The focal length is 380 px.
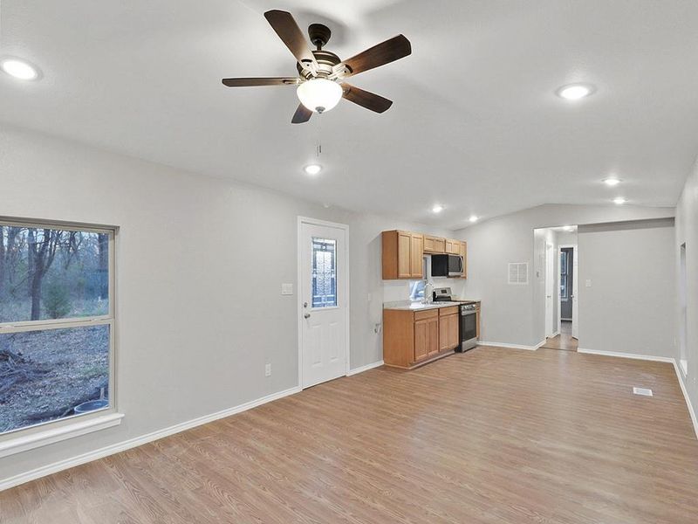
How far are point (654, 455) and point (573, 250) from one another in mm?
7521

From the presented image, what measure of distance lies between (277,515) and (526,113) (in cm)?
315

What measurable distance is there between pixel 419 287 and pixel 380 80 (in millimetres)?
5032

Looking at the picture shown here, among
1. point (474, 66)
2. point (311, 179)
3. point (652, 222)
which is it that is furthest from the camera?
point (652, 222)

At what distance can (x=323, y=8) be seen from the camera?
5.56ft

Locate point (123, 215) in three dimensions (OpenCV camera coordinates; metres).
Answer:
(-1.85, -0.38, 3.09)

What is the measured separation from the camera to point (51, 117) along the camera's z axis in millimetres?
2479

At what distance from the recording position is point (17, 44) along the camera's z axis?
71.9 inches

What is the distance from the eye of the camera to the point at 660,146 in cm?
321

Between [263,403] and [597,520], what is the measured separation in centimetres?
308

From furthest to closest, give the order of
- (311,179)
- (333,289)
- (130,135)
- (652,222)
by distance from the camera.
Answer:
(652,222)
(333,289)
(311,179)
(130,135)

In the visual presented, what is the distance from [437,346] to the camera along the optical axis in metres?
6.12

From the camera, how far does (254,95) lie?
96.1 inches

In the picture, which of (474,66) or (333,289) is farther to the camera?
(333,289)

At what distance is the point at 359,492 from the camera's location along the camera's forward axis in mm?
2463

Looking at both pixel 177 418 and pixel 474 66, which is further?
pixel 177 418

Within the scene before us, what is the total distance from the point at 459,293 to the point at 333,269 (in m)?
3.80

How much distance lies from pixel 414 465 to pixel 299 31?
2836 millimetres

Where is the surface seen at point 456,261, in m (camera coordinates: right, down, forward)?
(2.11, -0.01, 7.35)

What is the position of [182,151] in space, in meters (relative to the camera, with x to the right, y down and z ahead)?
(-1.39, -0.92, 3.14)

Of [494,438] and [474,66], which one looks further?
[494,438]

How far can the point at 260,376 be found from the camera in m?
4.13

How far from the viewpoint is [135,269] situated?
3145 millimetres
